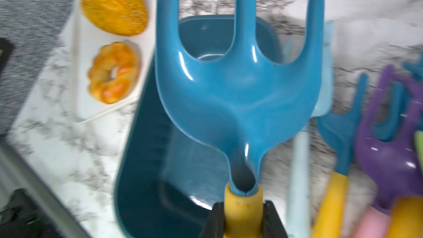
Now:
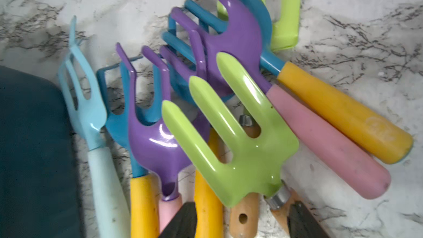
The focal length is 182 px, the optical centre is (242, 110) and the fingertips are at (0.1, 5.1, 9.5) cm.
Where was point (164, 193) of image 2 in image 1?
[380, 205]
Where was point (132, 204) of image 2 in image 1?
[332, 194]
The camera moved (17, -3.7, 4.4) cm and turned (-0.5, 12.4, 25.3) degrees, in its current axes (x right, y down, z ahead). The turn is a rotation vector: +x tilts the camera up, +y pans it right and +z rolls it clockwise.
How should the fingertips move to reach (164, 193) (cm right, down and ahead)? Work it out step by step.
In image 1: (380, 205)
Lens distortion: small
With the camera's turn undone = (380, 205) rotated by (0.5, -12.4, -25.3) degrees = (348, 140)
Parallax in x = 348 - 164 = 184 px
Pixels from centre = 348 - 242 = 106 px
Depth = (focal length * move right - pixels from centre * move ahead) / parallax = (182 * 17 - 106 * 4.4) / 184 = (3094 - 466.4) / 184 = 2627.6 / 184 = 14.3 cm
Right of the camera ~ -6.1 cm
Down from the camera ~ 6.0 cm
Offset = (right, down, depth) - fingertips = (-6.1, 6.0, 14.3) - (0.1, 5.1, 9.5) = (-6.2, 0.9, 4.8) cm
If I closed now, would that point be between the fingertips? no
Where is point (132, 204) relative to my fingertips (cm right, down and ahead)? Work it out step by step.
In image 1: (332, 194)
Lens distortion: small
With the camera's turn undone = (332, 194) rotated by (0.5, -12.4, -25.3) degrees = (311, 151)
Parallax in x = 311 - 132 = 179 px
Pixels from centre = 311 - 242 = 69 px
Depth = (focal length * move right - pixels from centre * move ahead) / parallax = (182 * 17 - 69 * 4.4) / 179 = (3094 - 303.6) / 179 = 2790.4 / 179 = 15.6 cm
Right of the camera ~ -9.4 cm
Down from the camera ~ 7.5 cm
Offset = (right, down, depth) - fingertips = (-9.4, 7.5, 15.6) - (0.1, 5.1, 9.5) = (-9.5, 2.4, 6.1) cm
If I closed now, would that point be between the fingertips? no
